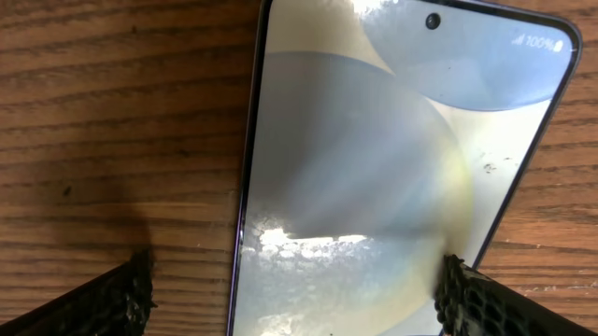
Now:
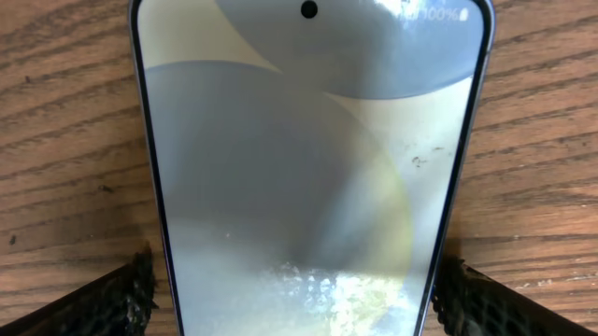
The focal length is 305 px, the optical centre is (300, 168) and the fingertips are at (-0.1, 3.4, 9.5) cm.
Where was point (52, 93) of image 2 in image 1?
[155, 48]
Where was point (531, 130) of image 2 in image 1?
[574, 154]
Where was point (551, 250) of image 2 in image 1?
[562, 260]
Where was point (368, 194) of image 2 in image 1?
[442, 192]
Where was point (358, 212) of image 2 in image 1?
[428, 207]
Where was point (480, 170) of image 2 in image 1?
[525, 183]
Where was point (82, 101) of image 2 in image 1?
[184, 61]
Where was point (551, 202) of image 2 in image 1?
[573, 218]
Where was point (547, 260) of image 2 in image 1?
[556, 269]
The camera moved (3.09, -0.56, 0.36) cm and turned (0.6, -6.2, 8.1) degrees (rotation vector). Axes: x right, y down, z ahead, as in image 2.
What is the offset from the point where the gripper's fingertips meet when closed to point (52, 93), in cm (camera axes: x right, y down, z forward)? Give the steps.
Same point in image 1: (155, 48)
Lens distortion: small
Corrected for the turn = (155, 48) rotated by (-0.6, 6.2, -8.1) degrees = (180, 75)
Parallax in x = 180 - 52 = 128 px
Pixels from centre = 180 - 300 = -120 px
Depth = (focal length * move right - pixels from centre * move ahead) / parallax = (305 * 3.09 - (-120) * 0.36) / 128 = (942.45 - (-43.2)) / 128 = 985.65 / 128 = 7.7 cm
Right of the camera = (x - centre x) * depth / focal length = (52 - 300) * 7.7 / 305 = -6.3 cm
Down from the camera = (y - centre y) * depth / focal length = (93 - 168) * 7.7 / 305 = -1.9 cm
Offset = (right, down, depth) - fingertips = (-6.3, -1.9, 7.7) - (-0.1, 3.4, 9.5) = (-6.2, -5.3, -1.8) cm
Is that point where the fingertips would close? no
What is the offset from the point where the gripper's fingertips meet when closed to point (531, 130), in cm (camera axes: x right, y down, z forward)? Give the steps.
Same point in image 1: (574, 154)
Lens distortion: small
Corrected for the turn = (574, 154) rotated by (-0.6, 6.2, -8.1) degrees = (635, 110)
Parallax in x = 635 - 531 = 104 px
Pixels from centre = 635 - 300 = 335 px
Depth = (focal length * move right - pixels from centre * move ahead) / parallax = (305 * 3.09 - 335 * 0.36) / 104 = (942.45 - 120.6) / 104 = 821.85 / 104 = 7.9 cm
Right of the camera = (x - centre x) * depth / focal length = (531 - 300) * 7.9 / 305 = 6.0 cm
Down from the camera = (y - centre y) * depth / focal length = (130 - 168) * 7.9 / 305 = -1.0 cm
Offset = (right, down, depth) - fingertips = (6.0, -1.0, 7.9) - (-0.1, 3.4, 9.5) = (6.1, -4.4, -1.6) cm
Is that point where the fingertips would close? no
